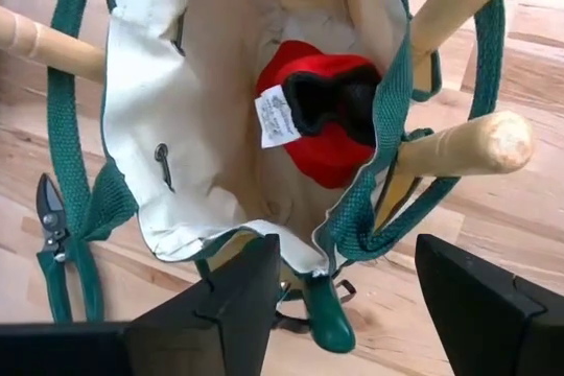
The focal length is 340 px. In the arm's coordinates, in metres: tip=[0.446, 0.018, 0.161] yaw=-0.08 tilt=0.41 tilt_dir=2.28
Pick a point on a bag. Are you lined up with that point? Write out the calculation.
Bag: at (154, 115)
Where the gripper would land: (361, 237)
Gap right in the picture ≈ -0.112 m
Gap up in the picture ≈ 0.050 m
Picture right, in the arm's axes = (cos(yaw), sin(yaw)) = (cos(-0.08), sin(-0.08)) = (0.997, -0.080)
Picture up, in the arm's axes = (-sin(yaw), cos(yaw)) = (0.080, 0.997)
Move = gap right × picture right + gap up × picture up = -0.112 × (0.997, -0.080) + 0.050 × (0.080, 0.997) = (-0.108, 0.059) m
New position = tip + move = (0.446, 0.018) + (-0.108, 0.059) = (0.338, 0.077) m
Distance to move = √((-0.108)² + 0.059²) = 0.123 m
Lined up (within 0.02 m)? 0.123 ≥ 0.02, so no
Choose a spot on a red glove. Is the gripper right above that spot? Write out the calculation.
Red glove: at (321, 115)
Where the gripper would land: (361, 237)
Gap right in the picture ≈ -0.021 m
Gap up in the picture ≈ 0.045 m
Picture right, in the arm's axes = (cos(yaw), sin(yaw)) = (cos(-0.08), sin(-0.08)) = (0.997, -0.080)
Picture up, in the arm's axes = (-sin(yaw), cos(yaw)) = (0.080, 0.997)
Move = gap right × picture right + gap up × picture up = -0.021 × (0.997, -0.080) + 0.045 × (0.080, 0.997) = (-0.017, 0.047) m
New position = tip + move = (0.446, 0.018) + (-0.017, 0.047) = (0.429, 0.065) m
Distance to move = √((-0.017)² + 0.047²) = 0.050 m
Lined up (within 0.02 m)? 0.050 ≥ 0.02, so no
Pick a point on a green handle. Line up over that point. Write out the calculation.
Green handle: at (326, 307)
Where the gripper would land: (361, 237)
Gap right in the picture ≈ -0.013 m
Gap up in the picture ≈ -0.028 m
Picture right, in the arm's axes = (cos(yaw), sin(yaw)) = (cos(-0.08), sin(-0.08)) = (0.997, -0.080)
Picture up, in the arm's axes = (-sin(yaw), cos(yaw)) = (0.080, 0.997)
Move = gap right × picture right + gap up × picture up = -0.013 × (0.997, -0.080) + (-0.028) × (0.080, 0.997) = (-0.015, -0.027) m
New position = tip + move = (0.446, 0.018) + (-0.015, -0.027) = (0.431, -0.009) m
Distance to move = √((-0.015)² + (-0.027)²) = 0.031 m
Lined up to begin with (within 0.02 m)? 0.031 ≥ 0.02, so no
